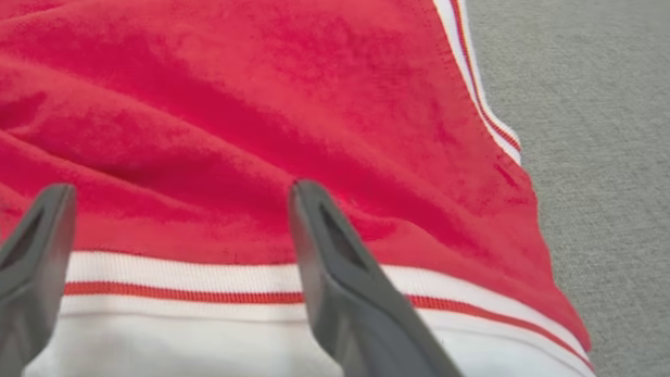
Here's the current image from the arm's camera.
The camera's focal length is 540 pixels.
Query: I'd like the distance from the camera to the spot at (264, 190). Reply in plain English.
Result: The scene depth at the spot at (264, 190) is 16.3 cm.
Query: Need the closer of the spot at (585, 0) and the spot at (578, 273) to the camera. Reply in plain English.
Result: Between the spot at (578, 273) and the spot at (585, 0), the nearer to the camera turns out to be the spot at (578, 273).
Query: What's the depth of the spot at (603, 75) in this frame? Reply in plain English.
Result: The z-distance from the camera to the spot at (603, 75) is 27.5 cm.
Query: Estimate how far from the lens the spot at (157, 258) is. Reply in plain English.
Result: Looking through the camera, the spot at (157, 258) is about 14.1 cm away.
